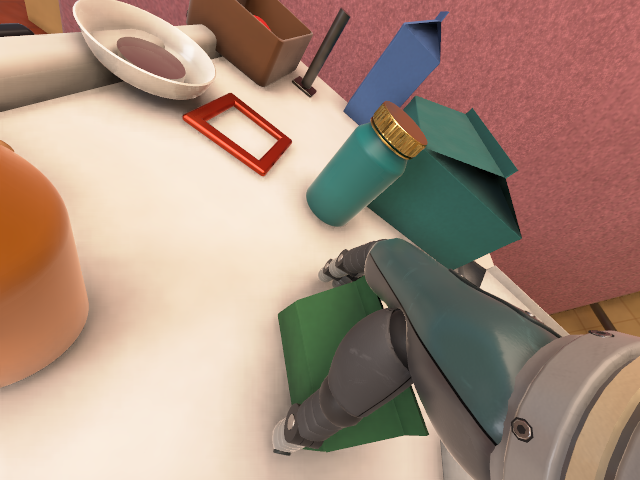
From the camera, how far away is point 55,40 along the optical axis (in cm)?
18.8

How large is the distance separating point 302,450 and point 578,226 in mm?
1408

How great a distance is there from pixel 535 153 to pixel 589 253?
0.603 meters

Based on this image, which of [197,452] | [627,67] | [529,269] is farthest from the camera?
[529,269]

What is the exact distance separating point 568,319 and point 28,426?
2321 millimetres

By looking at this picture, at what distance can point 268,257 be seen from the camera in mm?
220

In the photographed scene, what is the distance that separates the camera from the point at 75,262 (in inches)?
3.57

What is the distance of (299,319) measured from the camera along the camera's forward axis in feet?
0.561

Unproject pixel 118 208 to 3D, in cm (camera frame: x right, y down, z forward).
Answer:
(-14.1, -2.2, 17.0)

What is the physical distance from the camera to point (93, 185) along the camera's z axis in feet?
0.554

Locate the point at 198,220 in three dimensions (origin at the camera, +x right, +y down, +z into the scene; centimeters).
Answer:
(-10.0, -1.6, 20.0)

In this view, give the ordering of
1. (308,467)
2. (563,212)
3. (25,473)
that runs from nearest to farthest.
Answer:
(25,473)
(308,467)
(563,212)

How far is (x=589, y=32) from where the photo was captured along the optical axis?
0.662m

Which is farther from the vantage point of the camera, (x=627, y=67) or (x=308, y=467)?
(x=627, y=67)

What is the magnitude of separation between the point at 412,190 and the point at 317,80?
14.65 inches

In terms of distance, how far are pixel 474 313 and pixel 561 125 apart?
44.60 inches

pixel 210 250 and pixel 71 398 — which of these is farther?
pixel 210 250

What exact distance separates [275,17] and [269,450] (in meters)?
0.608

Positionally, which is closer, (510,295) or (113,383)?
(113,383)

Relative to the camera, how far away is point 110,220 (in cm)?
16.4

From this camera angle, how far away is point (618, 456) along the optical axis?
3.9 centimetres

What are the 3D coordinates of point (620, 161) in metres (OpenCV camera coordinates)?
(1.034, -0.270, 0.837)

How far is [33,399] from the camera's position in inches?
4.29
